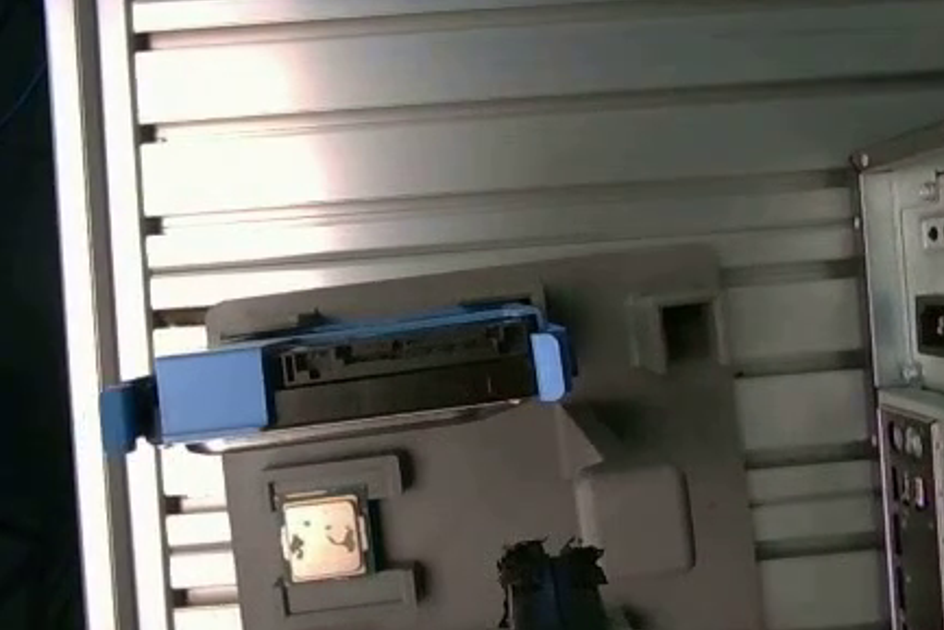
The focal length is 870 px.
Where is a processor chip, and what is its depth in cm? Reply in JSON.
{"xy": [323, 526], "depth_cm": 34.7}
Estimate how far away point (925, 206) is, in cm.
34.1
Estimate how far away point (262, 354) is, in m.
0.211
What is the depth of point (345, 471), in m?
0.350
